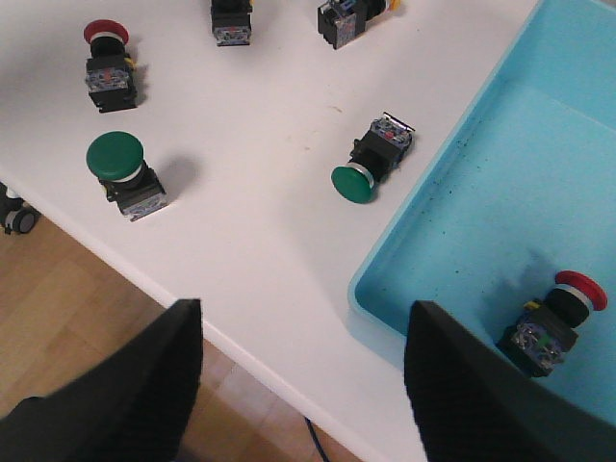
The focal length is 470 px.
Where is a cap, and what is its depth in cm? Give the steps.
Pixel: (114, 158)
Edges: (87, 155), (142, 155)
Size in the image = 142 - 87 = 55 px
Real size: about 3.7 cm
Depth = focal length * real size / size in the image = 470 * 3.7 / 55 = 31.6 cm
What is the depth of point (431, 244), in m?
0.388
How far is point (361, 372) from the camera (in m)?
0.351
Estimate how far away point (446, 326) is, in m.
0.099
